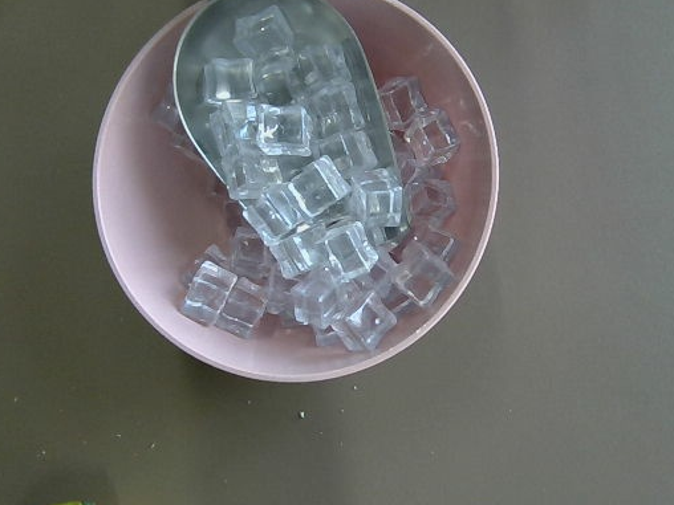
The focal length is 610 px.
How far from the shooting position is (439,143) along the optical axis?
1.094 ft

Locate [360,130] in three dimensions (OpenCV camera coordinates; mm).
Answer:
(12, -61, 305)

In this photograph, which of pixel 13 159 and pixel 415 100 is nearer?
pixel 415 100

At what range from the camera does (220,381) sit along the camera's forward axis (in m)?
0.393

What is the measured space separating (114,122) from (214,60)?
59 mm

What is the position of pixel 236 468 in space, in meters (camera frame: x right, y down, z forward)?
(-0.063, 0.136, 0.388)

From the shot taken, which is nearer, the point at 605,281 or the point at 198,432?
the point at 605,281

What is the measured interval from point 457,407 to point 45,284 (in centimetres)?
27.8

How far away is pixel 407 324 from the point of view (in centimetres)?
30.1

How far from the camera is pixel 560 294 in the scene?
370 millimetres

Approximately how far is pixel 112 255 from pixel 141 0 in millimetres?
206

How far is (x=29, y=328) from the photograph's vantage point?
16.20 inches

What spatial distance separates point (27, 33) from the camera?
0.427 m

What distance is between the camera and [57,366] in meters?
0.407

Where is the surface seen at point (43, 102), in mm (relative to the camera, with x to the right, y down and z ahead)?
(-197, -101, 422)

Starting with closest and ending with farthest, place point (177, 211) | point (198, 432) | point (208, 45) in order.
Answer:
point (208, 45), point (177, 211), point (198, 432)

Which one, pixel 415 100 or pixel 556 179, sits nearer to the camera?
pixel 415 100

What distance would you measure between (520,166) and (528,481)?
0.193m

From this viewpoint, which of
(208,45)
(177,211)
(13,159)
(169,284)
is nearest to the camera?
(208,45)

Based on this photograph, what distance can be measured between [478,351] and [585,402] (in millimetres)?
71

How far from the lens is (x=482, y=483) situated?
36.8cm

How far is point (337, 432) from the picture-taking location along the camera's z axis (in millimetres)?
381

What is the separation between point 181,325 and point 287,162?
0.098m
